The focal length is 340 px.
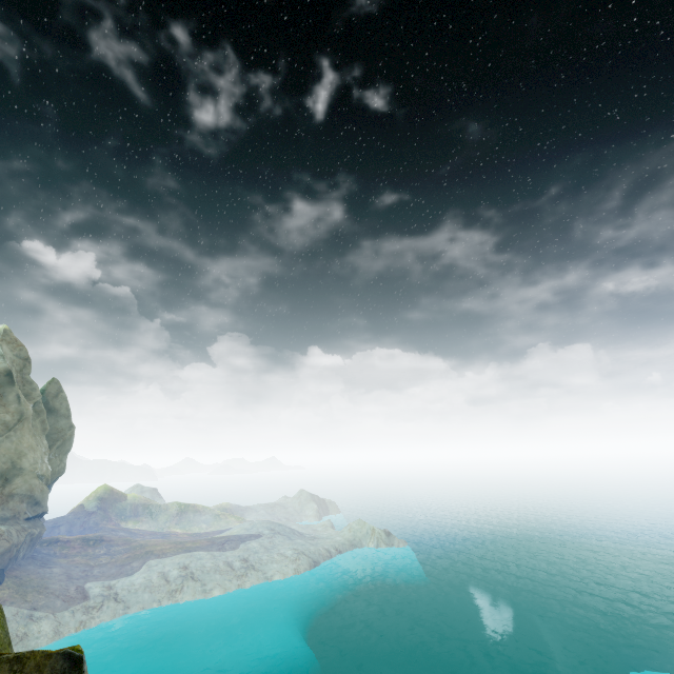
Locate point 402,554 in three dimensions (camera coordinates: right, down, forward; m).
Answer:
(10.82, 35.75, 55.41)

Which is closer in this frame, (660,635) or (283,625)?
(283,625)

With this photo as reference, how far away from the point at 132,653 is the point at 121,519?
37568 millimetres

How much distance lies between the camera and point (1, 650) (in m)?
7.08

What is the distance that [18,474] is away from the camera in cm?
3966

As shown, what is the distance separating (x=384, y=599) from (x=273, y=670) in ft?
89.5

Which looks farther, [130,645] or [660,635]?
[660,635]

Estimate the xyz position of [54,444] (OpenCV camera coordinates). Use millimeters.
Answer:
(-43526, 16616, 51875)

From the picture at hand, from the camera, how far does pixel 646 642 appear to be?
44000mm

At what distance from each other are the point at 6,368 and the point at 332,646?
54.4 meters

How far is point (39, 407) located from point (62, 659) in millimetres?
56732

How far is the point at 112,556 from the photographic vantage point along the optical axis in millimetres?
43375

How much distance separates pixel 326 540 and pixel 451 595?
26.9m

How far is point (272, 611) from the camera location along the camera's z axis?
37062 millimetres

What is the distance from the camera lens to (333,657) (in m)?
39.8

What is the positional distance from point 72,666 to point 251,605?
1566 inches

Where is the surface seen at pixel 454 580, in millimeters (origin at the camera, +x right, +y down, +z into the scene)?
(23846, 49510, 68438)

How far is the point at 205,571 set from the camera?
1628 inches

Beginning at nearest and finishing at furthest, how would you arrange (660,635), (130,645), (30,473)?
(130,645)
(30,473)
(660,635)

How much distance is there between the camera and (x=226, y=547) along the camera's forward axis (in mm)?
47844

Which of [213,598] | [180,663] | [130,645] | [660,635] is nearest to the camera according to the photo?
[180,663]

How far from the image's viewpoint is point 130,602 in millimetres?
35469
